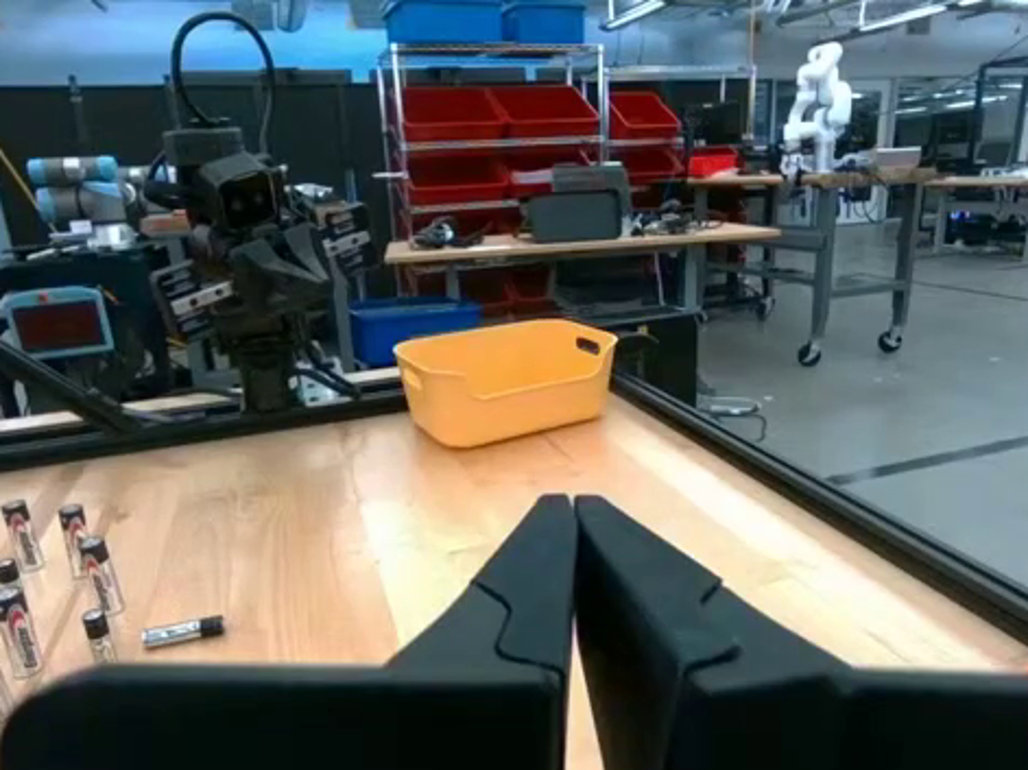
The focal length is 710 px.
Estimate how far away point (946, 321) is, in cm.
430.0
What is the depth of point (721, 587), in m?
0.074
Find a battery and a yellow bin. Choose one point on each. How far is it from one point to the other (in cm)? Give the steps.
Battery: at (9, 600), depth: about 36.4 cm
Yellow bin: at (538, 391), depth: about 65.5 cm
Gap across the image: about 30.8 cm
Depth gap = 65.5 - 36.4 = 29.1 cm
Total distance = sqrt(gap across the image^2 + depth gap^2) = sqrt(30.8^2 + 29.1^2) = 42.4 cm
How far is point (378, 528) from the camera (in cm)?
51.6
